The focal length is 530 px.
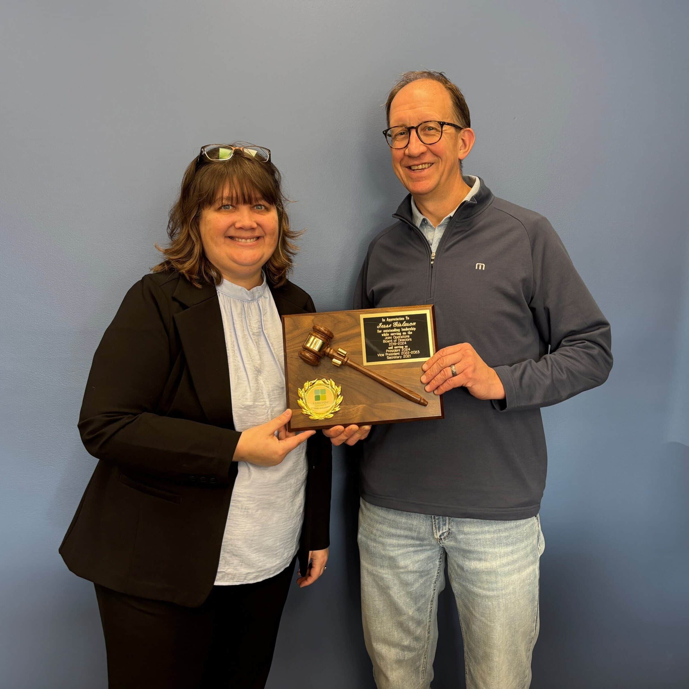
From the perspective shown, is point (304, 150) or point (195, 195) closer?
point (195, 195)

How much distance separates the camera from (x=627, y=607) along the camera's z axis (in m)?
1.95

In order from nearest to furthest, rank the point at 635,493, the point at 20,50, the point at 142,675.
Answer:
the point at 142,675
the point at 20,50
the point at 635,493

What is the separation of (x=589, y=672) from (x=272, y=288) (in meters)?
1.84

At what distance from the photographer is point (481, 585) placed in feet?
4.55

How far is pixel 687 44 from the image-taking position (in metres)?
1.75

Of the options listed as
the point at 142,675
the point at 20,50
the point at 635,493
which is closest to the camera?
the point at 142,675

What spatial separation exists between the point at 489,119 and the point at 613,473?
4.29 feet

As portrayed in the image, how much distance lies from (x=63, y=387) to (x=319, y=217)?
0.97 metres

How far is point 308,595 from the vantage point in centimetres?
185

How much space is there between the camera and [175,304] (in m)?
1.27

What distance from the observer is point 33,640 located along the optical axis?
171cm

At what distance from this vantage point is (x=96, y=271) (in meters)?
1.62

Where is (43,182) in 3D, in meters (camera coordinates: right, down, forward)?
(-0.89, -0.48, 1.57)

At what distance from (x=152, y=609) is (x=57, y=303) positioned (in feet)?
3.10

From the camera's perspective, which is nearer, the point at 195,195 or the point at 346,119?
the point at 195,195

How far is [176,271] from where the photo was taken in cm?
133

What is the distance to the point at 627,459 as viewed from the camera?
6.18 feet

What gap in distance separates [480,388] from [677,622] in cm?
146

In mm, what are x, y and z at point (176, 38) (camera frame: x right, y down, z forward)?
(-505, -919, 1587)

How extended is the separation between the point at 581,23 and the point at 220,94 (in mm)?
1190

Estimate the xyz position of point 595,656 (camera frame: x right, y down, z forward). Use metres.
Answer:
(0.93, 1.16, 1.96)

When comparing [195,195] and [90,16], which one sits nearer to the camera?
[195,195]
